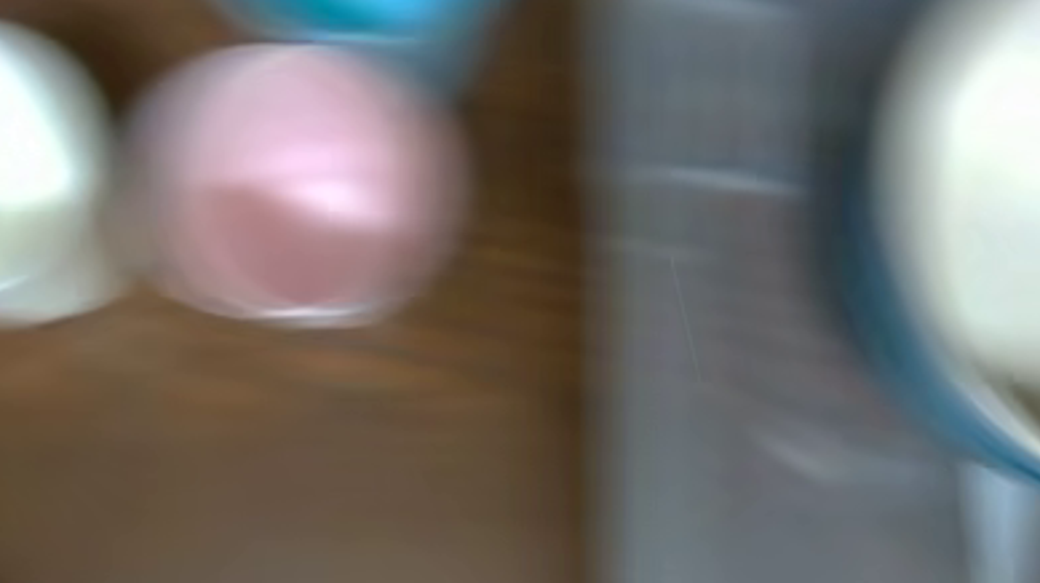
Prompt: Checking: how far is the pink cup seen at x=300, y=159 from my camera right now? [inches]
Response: 9.4 in

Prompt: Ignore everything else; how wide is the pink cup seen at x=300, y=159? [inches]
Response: 3.1 in

